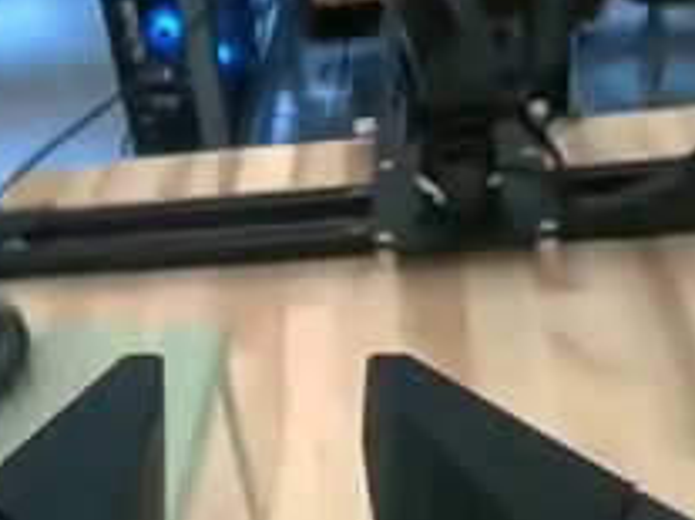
Is it more than 20 centimeters from the camera to the spot at (512, 431)?
no
Range to the spot at (196, 233)? Use centimeters.
82.4 centimeters
Relative to the camera, is the spot at (129, 176) nearer than the spot at (649, 303)?
no
Is the spot at (169, 11) more distant from the camera than 100 centimeters?
yes
Compute the depth of the spot at (313, 320) in camera coordinates. Use centimeters.
73.1 centimeters
Quick one: depth of the spot at (172, 290)? Use centimeters.
78.1 centimeters
I want to know how far the spot at (172, 290) is from the spot at (196, 233). Use centimeters.
6.2 centimeters
